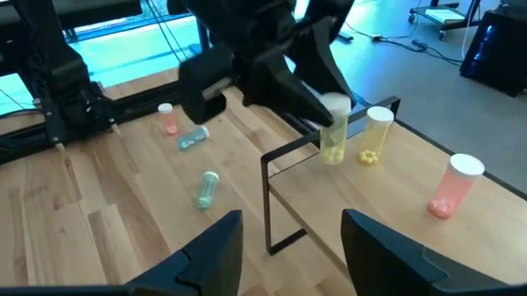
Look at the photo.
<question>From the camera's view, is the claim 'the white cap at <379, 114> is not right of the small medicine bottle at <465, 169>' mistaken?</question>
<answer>no</answer>
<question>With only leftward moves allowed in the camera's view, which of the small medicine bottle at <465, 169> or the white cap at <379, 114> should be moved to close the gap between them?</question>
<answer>the small medicine bottle</answer>
